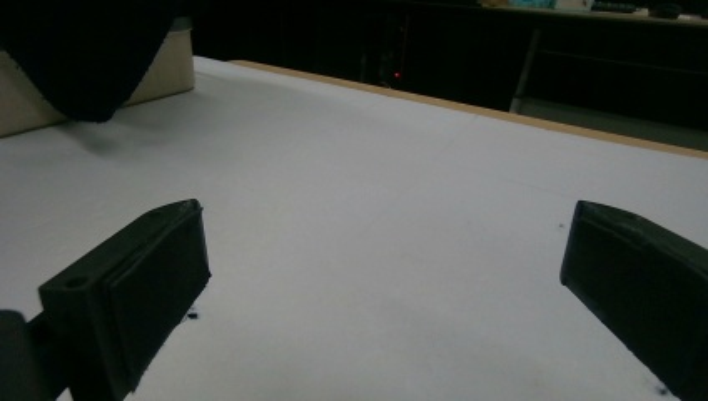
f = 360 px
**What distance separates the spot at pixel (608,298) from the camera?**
0.077 m

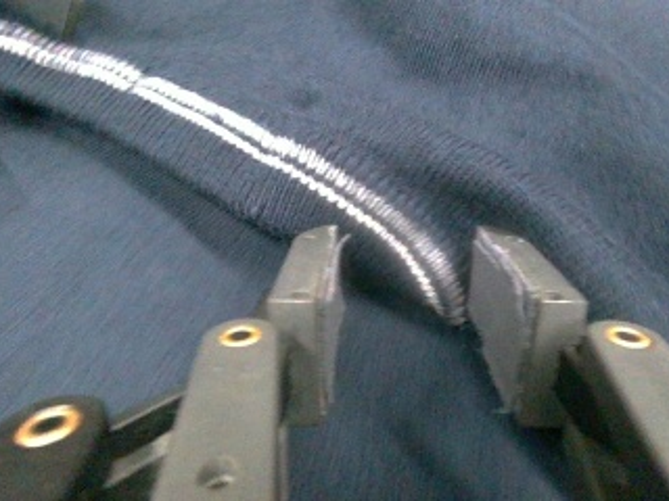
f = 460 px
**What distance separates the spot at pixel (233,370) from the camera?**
0.064 m

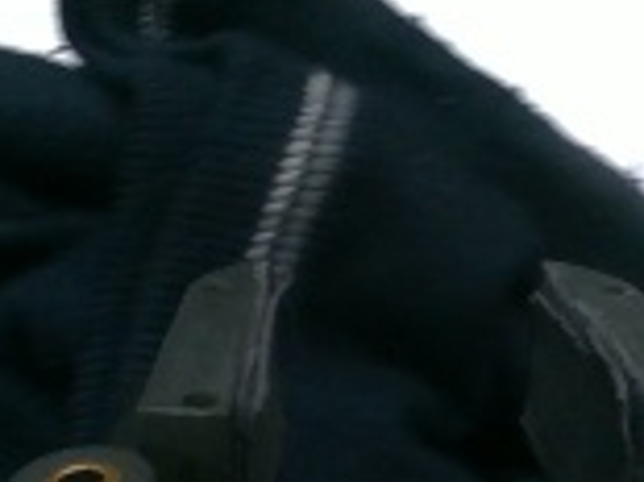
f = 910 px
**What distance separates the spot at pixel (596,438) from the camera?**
0.086 m

